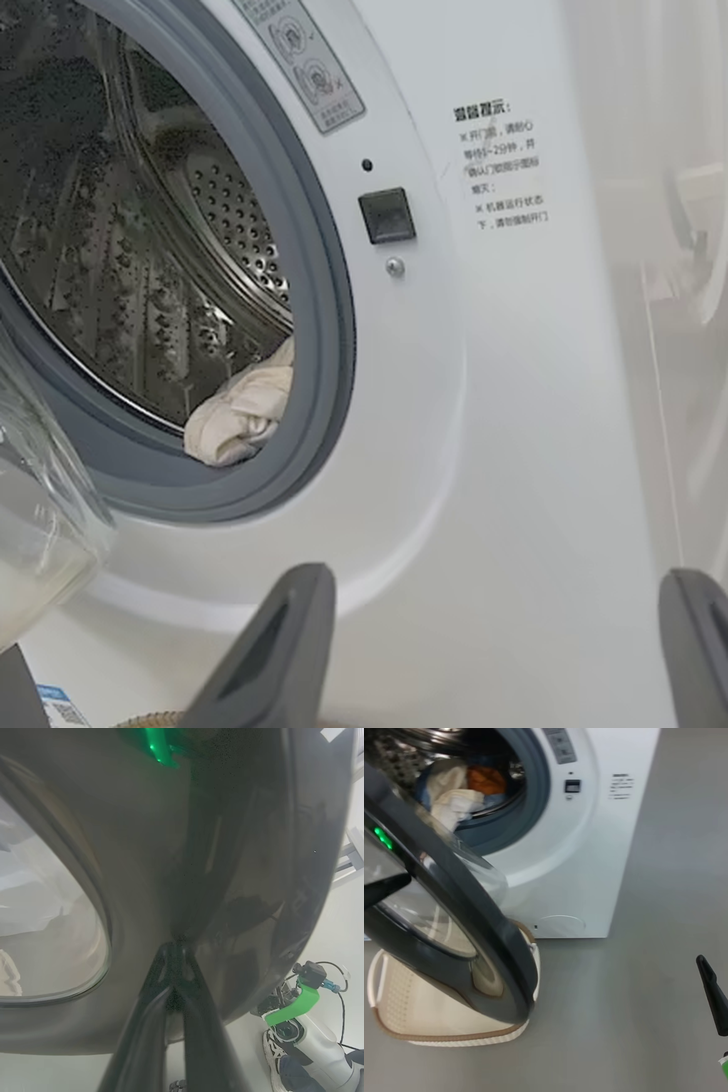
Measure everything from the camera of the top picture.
<question>Depth check: is the perforated steel drum at <120, 223> in front of the spot at <626, 536> from the camera's point of view? Yes or no?</question>
<answer>no</answer>
<question>Quick one: depth of the spot at <447, 232>?</question>
<answer>approx. 34.0 cm</answer>
<question>How far does the spot at <183, 276> lie from the point of view of this shot?</question>
<answer>approx. 71.1 cm</answer>
<question>In this picture, how far from the camera is the spot at <155, 345>?</question>
<answer>approx. 65.5 cm</answer>
<question>I'd like to know the distance between the perforated steel drum at <120, 223> and the spot at <571, 648>.</question>
<answer>approx. 49.6 cm</answer>
<question>Estimate the distance from the camera to the spot at <400, 559>.</question>
<answer>approx. 43.3 cm</answer>
